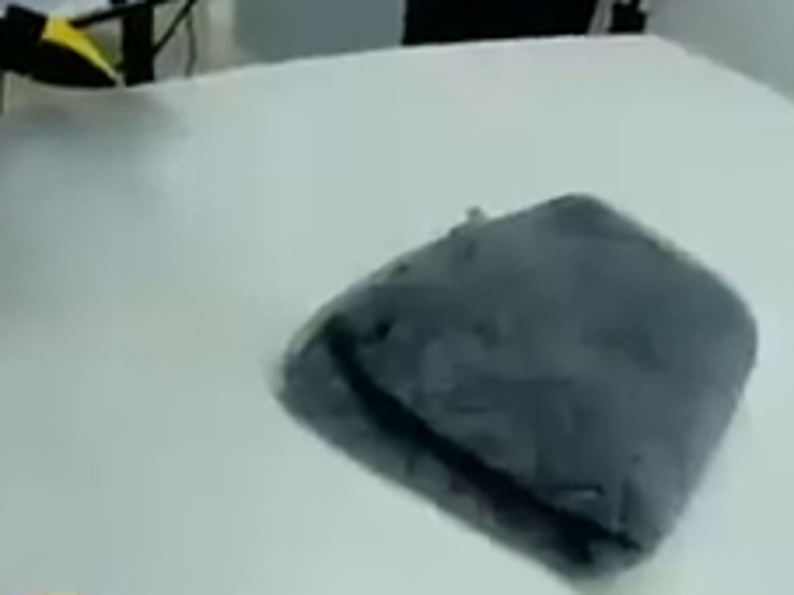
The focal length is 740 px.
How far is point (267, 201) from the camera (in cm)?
51.0
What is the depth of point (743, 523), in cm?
34.0
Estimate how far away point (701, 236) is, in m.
0.582
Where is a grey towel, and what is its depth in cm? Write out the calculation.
Position in the image: (543, 369)
Endpoints: (377, 273), (707, 458)
Span in the image = sqrt((707 - 377)^2 + (458 - 273)^2) = 378 px
Real span ≈ 17.1 cm
Depth = focal length * real span / span in the image = 740 * 17.1 / 378 = 33.5 cm
